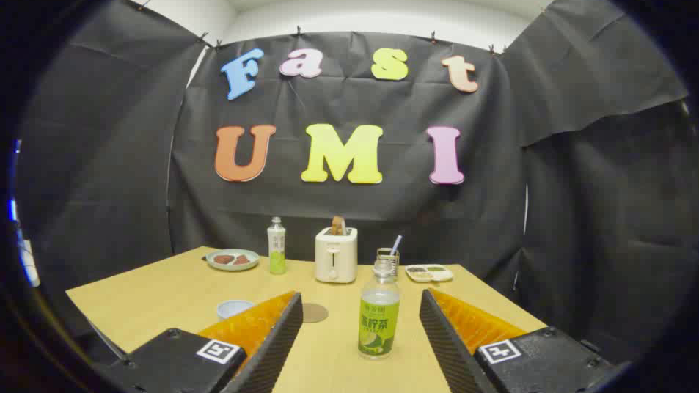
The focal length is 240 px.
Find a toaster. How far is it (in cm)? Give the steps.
Position in the image: (336, 254)
Edges: (315, 254), (356, 255)
Span in the image = sqrt((356 - 315)**2 + (255 - 254)**2) = 41 px
Physical span ~ 12.5 cm
Distance = focal length * physical span / span in the image = 240 * 12.5 / 41 = 73.2 cm
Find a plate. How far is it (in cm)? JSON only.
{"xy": [232, 259], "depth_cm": 73.8}
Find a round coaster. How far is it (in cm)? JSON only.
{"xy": [314, 312], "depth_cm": 47.2}
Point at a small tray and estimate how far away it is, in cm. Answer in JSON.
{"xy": [429, 273], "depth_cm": 74.4}
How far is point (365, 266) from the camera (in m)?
0.865
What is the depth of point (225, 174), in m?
0.951
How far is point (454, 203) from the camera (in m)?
0.936
